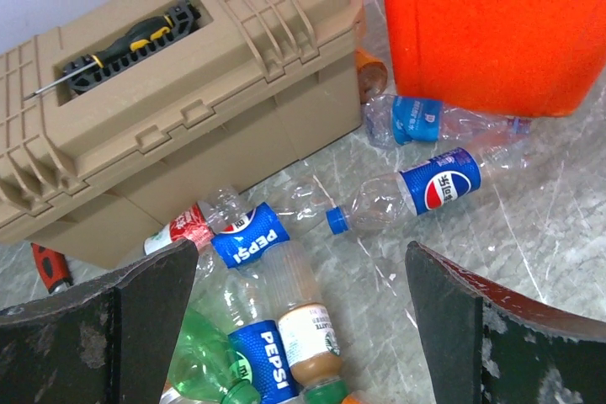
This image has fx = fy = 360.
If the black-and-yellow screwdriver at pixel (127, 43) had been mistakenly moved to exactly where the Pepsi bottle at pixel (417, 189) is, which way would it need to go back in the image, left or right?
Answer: left
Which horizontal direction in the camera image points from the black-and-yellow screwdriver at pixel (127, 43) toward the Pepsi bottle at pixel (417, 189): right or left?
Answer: right
